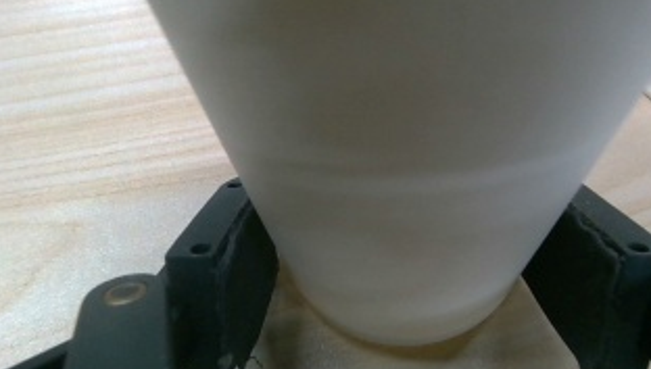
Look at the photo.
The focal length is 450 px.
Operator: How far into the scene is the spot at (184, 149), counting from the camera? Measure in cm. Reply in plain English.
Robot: The distance from the camera to the spot at (184, 149) is 13 centimeters.
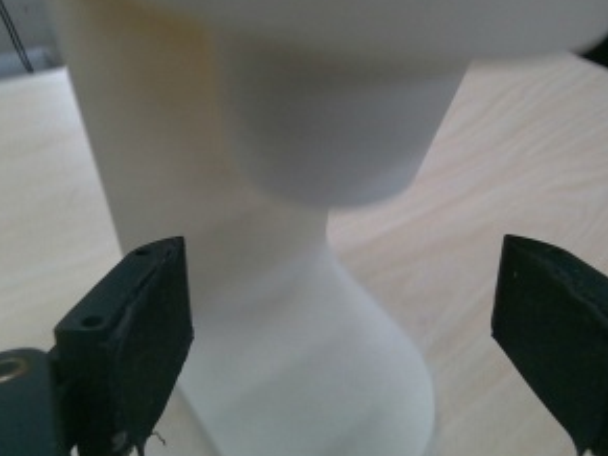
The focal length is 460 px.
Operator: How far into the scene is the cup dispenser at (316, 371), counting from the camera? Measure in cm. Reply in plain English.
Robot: The distance from the camera to the cup dispenser at (316, 371) is 21 centimeters.
